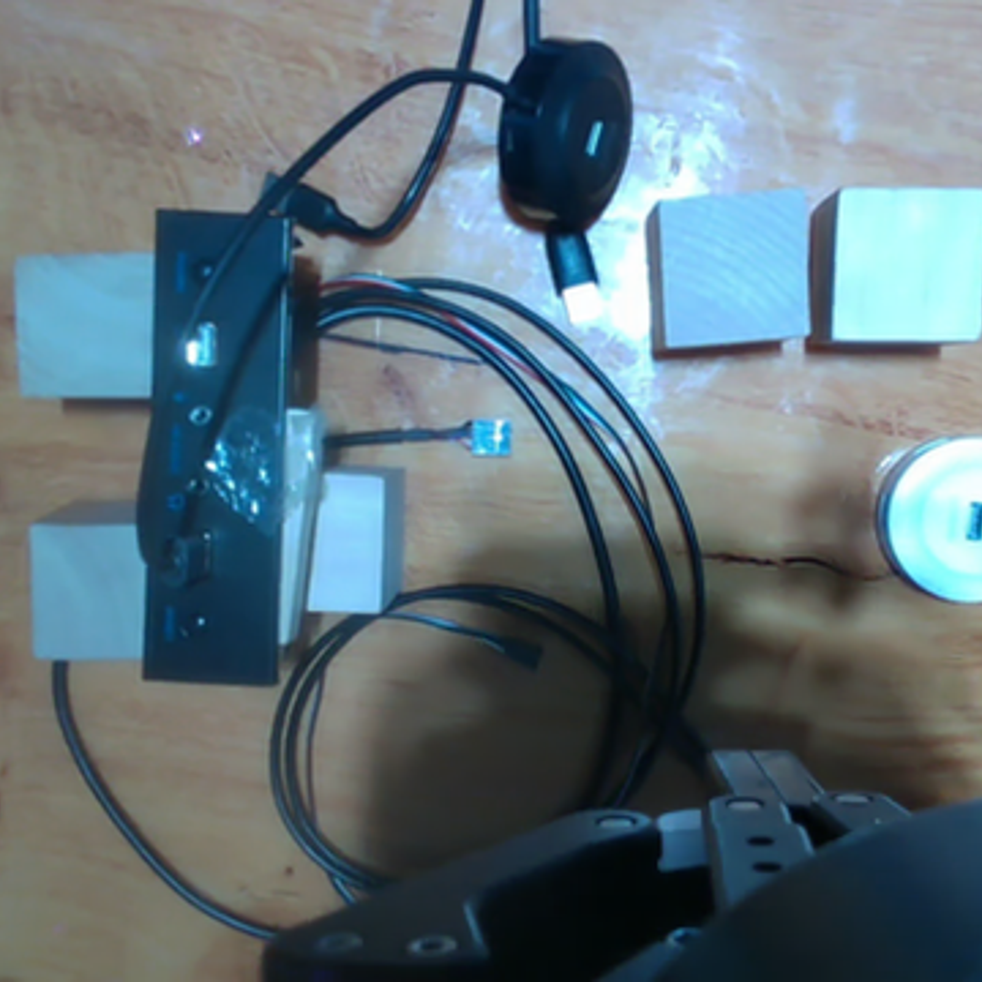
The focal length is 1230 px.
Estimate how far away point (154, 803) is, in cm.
48.2
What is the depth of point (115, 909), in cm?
48.7
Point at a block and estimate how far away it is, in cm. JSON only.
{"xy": [729, 241], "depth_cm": 40.6}
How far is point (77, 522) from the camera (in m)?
0.419
